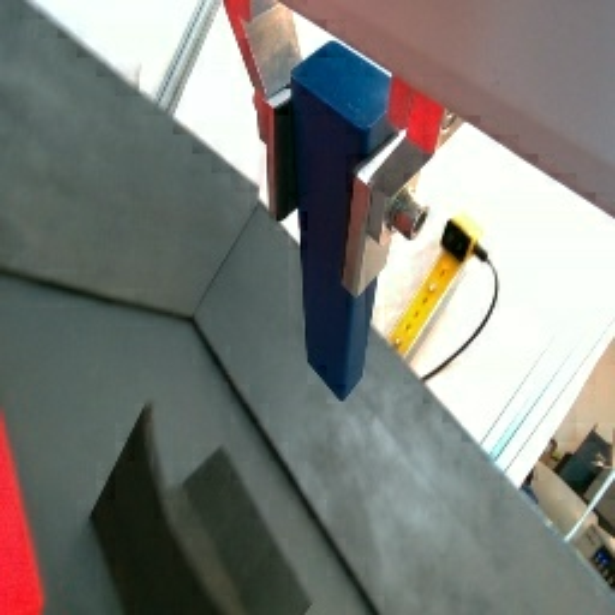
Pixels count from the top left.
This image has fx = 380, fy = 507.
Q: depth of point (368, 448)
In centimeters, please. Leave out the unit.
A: 45.1
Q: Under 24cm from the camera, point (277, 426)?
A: no
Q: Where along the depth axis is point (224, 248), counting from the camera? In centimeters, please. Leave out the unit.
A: 59.6
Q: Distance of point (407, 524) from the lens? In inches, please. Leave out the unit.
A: 16.1
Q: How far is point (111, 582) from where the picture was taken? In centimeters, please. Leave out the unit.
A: 22.9
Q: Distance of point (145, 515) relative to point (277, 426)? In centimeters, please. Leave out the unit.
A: 24.3
